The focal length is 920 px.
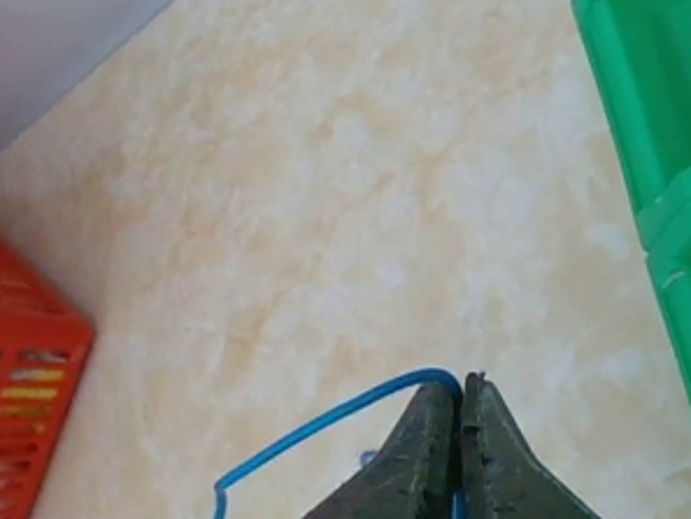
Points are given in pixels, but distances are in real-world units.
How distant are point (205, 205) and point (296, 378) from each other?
14.0 centimetres

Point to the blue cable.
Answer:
[322,417]

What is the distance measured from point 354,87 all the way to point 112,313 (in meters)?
0.255

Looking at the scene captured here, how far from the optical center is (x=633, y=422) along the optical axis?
383 mm

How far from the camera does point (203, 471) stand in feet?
1.895

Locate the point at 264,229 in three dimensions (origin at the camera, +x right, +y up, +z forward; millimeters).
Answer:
(-47, 18, 563)

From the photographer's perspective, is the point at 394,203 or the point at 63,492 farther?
the point at 63,492

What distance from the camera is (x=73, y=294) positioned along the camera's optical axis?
70.0cm

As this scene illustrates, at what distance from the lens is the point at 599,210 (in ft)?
1.335

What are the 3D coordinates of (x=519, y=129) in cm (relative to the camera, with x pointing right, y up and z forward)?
(8.6, 6.4, 44.2)

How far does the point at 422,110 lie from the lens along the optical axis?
48.7 cm

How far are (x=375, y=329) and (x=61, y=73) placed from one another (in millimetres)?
377

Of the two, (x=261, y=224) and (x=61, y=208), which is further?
(x=61, y=208)

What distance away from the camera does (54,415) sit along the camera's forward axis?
672 millimetres

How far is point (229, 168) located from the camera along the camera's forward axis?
1.943 feet

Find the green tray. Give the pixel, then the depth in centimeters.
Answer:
(645, 208), 34.5 centimeters

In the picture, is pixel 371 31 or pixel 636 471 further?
pixel 371 31

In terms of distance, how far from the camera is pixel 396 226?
0.491m

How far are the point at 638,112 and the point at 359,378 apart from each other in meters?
0.219
